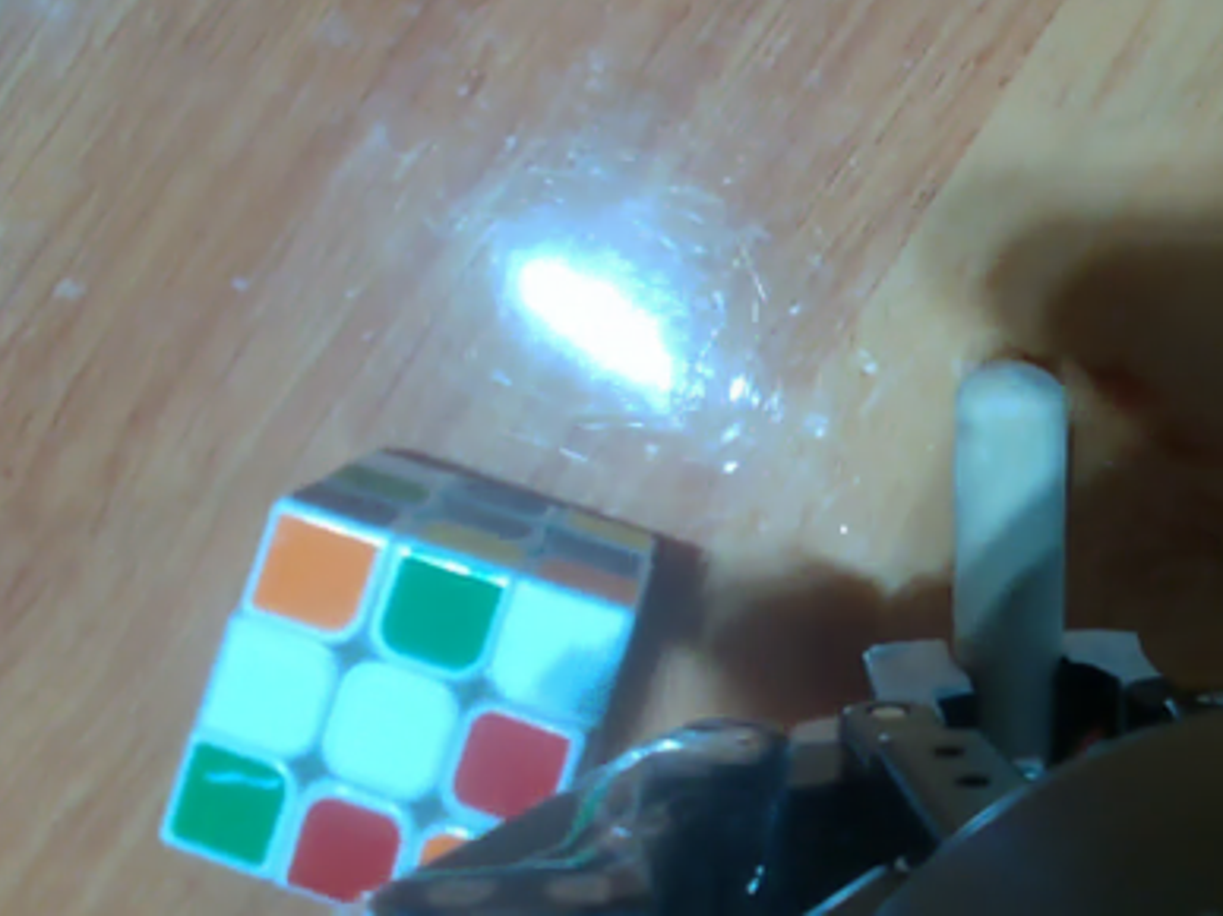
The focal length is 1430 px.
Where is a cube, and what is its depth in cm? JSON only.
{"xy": [428, 642], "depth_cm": 20.7}
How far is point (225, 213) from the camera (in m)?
0.263
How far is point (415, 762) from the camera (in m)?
0.208
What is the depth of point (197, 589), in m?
0.266
